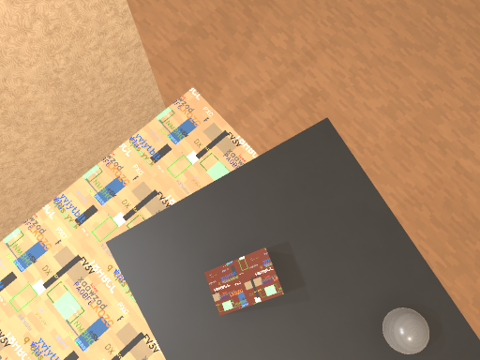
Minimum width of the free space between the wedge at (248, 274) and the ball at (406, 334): 16.6 cm
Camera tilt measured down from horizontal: 76°
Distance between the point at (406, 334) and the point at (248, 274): 24.5 cm
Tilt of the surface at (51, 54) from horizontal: 90°
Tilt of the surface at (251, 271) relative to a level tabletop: 34°
